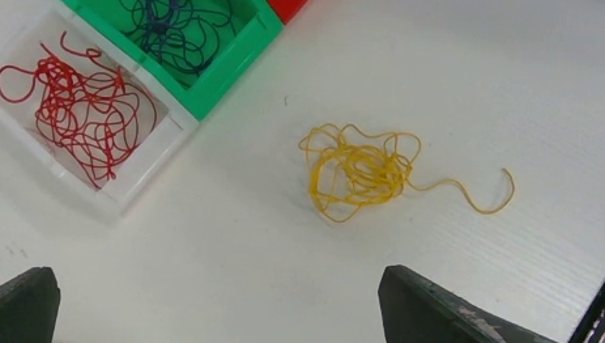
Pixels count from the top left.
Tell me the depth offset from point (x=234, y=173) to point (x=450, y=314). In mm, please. -423 mm.
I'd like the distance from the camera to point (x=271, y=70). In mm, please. That's 558 mm.
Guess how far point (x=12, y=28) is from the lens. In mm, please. Maybe 602 mm.
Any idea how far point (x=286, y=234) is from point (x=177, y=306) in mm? They're about 119 mm apart.
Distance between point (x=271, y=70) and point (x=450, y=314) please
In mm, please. The distance is about 471 mm.
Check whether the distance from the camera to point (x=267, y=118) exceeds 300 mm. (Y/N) Y
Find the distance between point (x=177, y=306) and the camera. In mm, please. That's 498 mm.
